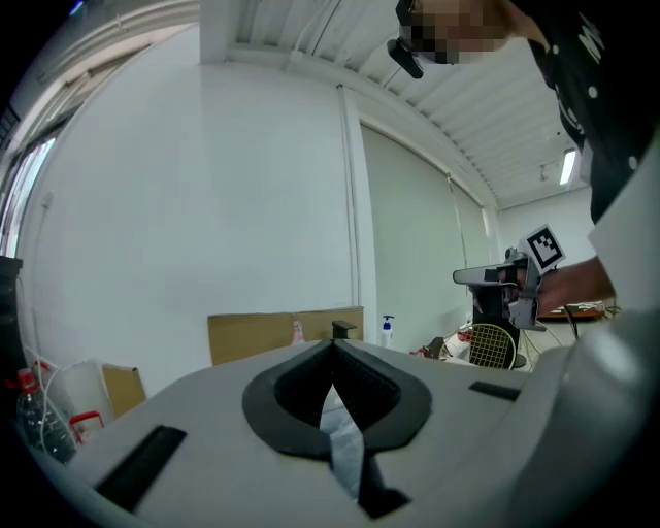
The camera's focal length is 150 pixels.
When you look at this photo, can you tell me which of the two, the spot at x=301, y=322 or the spot at x=366, y=220, is positioned farther away from the camera that took it? Tell me briefly. -> The spot at x=366, y=220, by depth.
Distance between the spot at x=301, y=322 and the spot at x=225, y=176 please
Tell me briefly. -> I'd say 66.8 cm.
Estimate how far from the lens the spot at x=207, y=184 is. Tell me briefly. -> Close to 48.6 cm.
quick q: the spot at x=339, y=209 farther from cam than the spot at x=225, y=176? Return a boolean. -> True
Verify: the spot at x=355, y=142 has smaller depth from the camera than the spot at x=285, y=314. Return a boolean. -> False
What distance is there between the spot at x=339, y=209 and the spot at x=366, y=220? Tell me briefly. -> ~14.5 cm
If I drew a straight line from the spot at x=355, y=142 to the spot at x=207, y=184, how long would it be? Tell me briefly. -> Best guess: 83.0 cm.
